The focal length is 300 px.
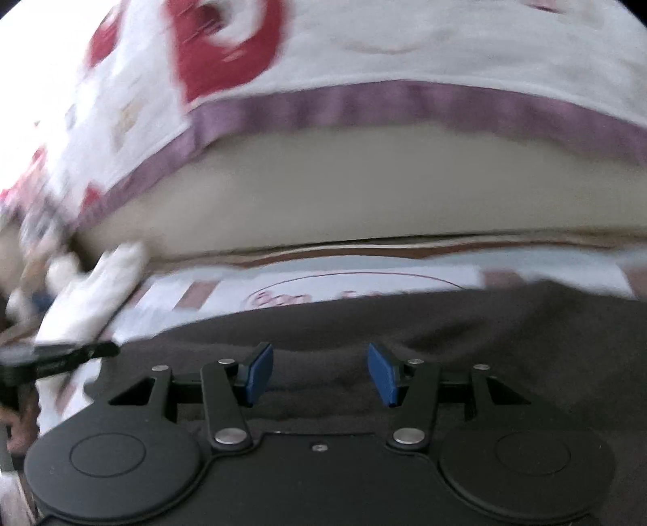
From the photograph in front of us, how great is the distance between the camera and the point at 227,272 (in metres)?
0.444

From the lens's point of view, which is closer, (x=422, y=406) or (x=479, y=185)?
(x=422, y=406)

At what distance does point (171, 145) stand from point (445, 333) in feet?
1.572

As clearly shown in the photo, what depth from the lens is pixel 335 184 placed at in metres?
0.393

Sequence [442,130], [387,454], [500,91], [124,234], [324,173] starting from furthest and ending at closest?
[124,234]
[324,173]
[442,130]
[500,91]
[387,454]

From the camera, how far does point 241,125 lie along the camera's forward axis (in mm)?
365

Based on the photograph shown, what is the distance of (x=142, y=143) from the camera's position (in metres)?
0.440

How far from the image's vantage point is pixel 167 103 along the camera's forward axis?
1.207 ft

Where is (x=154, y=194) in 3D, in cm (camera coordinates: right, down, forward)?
(-32.3, -16.8, 52.1)

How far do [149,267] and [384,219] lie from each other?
48.8cm

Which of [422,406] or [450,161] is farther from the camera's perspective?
[450,161]

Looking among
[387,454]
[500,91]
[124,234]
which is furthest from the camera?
[124,234]

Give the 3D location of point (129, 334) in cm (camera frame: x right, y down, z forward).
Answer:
(-29.7, 8.5, 40.5)

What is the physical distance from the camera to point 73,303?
0.447m

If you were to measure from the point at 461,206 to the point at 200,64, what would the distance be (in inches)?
15.57

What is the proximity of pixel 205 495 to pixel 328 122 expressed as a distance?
1.229 feet

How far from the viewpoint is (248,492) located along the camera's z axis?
42mm

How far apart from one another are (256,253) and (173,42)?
0.366m

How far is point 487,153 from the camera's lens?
291mm

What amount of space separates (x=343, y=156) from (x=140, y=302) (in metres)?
0.414

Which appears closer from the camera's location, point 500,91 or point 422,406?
point 422,406

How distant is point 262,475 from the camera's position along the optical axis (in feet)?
0.152

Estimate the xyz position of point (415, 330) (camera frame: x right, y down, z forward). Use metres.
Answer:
(0.065, 0.034, 0.195)
